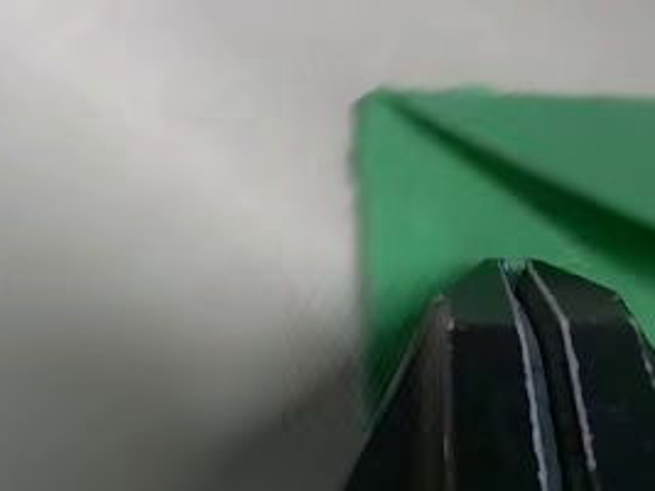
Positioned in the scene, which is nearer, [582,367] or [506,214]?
[582,367]

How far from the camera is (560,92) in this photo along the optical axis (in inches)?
4.64

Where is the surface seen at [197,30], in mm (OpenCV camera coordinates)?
(-15, -25, 116)

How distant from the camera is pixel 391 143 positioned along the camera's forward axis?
110 mm

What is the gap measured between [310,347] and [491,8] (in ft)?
0.175

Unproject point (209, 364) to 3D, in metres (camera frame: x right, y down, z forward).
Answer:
(-0.011, 0.011, 0.095)

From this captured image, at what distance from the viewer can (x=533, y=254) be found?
9.9 cm

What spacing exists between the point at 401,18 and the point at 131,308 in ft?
0.166

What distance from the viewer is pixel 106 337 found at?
95 millimetres

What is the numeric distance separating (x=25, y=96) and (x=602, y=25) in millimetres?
72

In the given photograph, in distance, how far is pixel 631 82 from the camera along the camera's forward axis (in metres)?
0.121

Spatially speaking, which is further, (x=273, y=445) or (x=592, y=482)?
(x=273, y=445)

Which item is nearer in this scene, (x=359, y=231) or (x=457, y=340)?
(x=457, y=340)

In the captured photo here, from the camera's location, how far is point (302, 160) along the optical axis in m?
0.109

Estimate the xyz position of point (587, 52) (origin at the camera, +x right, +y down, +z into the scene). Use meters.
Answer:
(0.034, -0.025, 0.122)

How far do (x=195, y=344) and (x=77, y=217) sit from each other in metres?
0.019

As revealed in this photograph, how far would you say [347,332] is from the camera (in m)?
0.099

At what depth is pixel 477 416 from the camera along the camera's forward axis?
0.216 ft

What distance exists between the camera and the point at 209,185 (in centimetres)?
10.6
